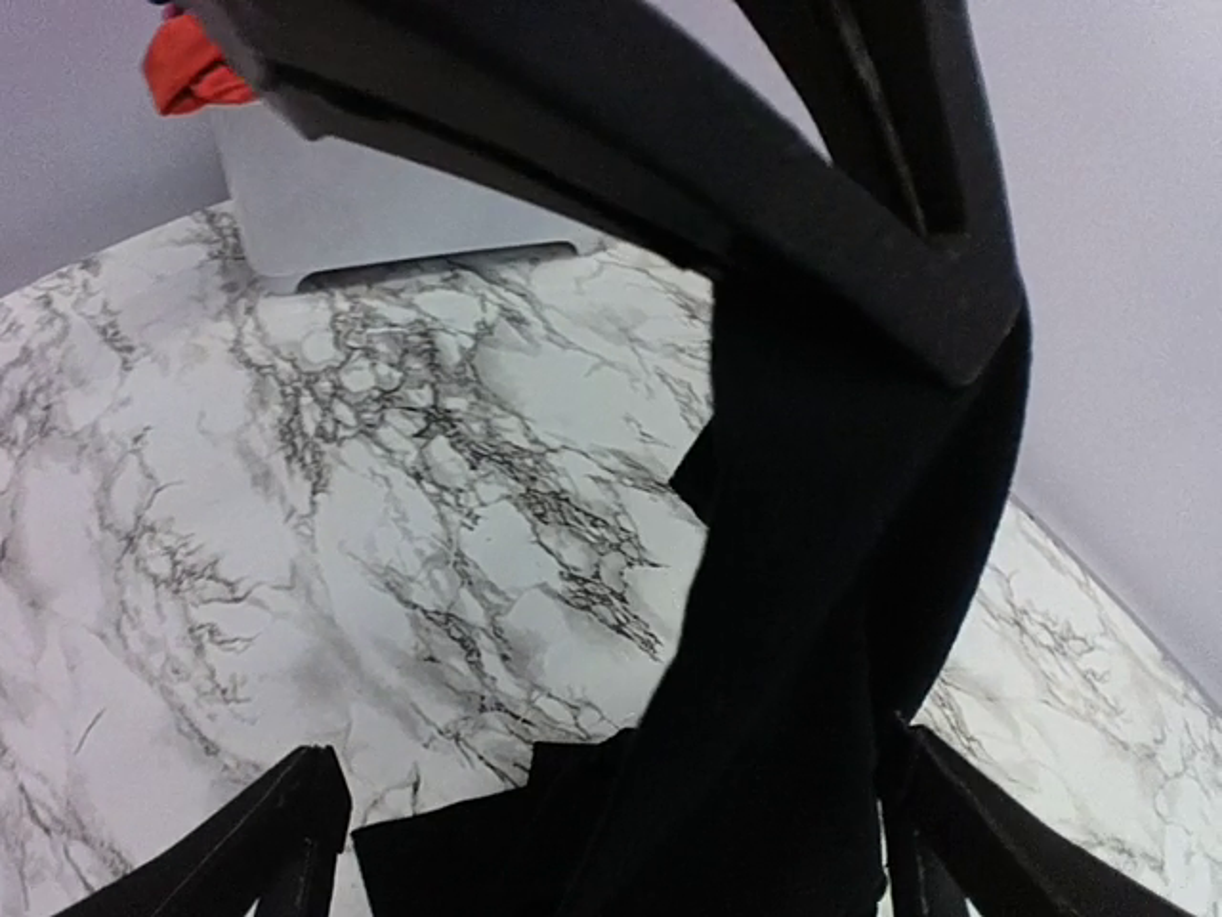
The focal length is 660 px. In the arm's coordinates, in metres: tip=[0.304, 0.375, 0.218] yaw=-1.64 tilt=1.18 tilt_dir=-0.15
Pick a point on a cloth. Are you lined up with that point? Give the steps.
Cloth: at (188, 77)
Spot straight below the gripper: (511, 878)
Error right in the picture: about -0.226 m
Error up in the picture: about 0.315 m
Picture right, in the arm's axes = (cos(yaw), sin(yaw)) = (cos(-1.64), sin(-1.64)) = (-0.069, -0.998)
Picture up, in the arm's axes = (-sin(yaw), cos(yaw)) = (0.998, -0.069)
Move = error right * picture right + error up * picture up = -0.226 * (-0.069, -0.998) + 0.315 * (0.998, -0.069) = (0.330, 0.204) m
New position = tip + move = (0.304, 0.375) + (0.330, 0.204) = (0.634, 0.579) m
Length of the move = sqrt(0.330^2 + 0.204^2) = 0.388 m
Lined up (within 0.02 m)? 0.388 >= 0.02, so no
